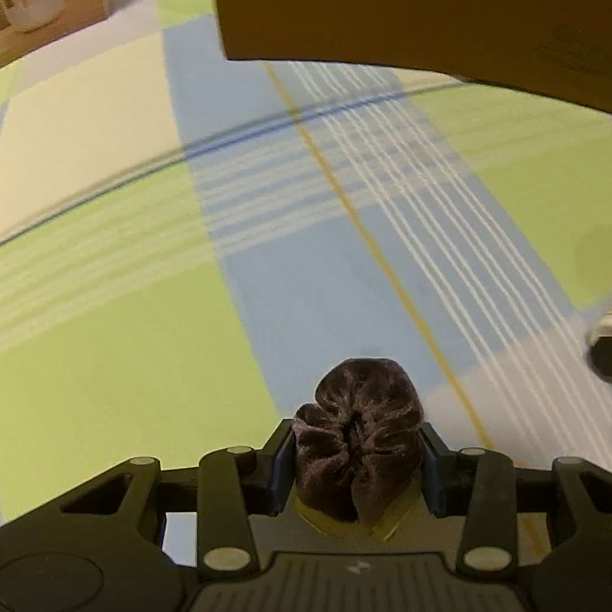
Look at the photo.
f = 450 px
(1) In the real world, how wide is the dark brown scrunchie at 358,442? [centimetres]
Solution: approx. 3.7 centimetres
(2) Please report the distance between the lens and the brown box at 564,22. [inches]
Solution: approx. 8.3 inches
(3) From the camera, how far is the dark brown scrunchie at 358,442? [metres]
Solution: approx. 0.132 metres
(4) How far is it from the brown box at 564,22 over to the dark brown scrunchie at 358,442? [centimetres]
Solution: approx. 27.3 centimetres
